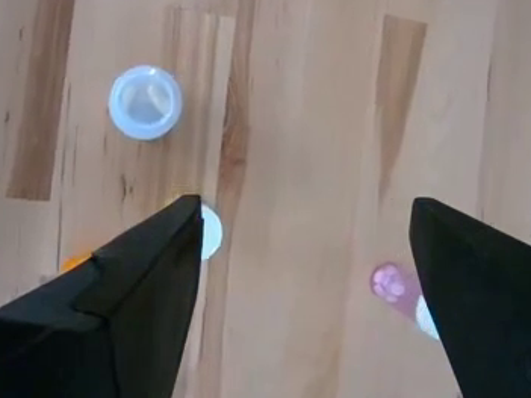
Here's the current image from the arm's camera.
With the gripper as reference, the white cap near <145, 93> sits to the left.
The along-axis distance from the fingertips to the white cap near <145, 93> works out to 0.108 metres.
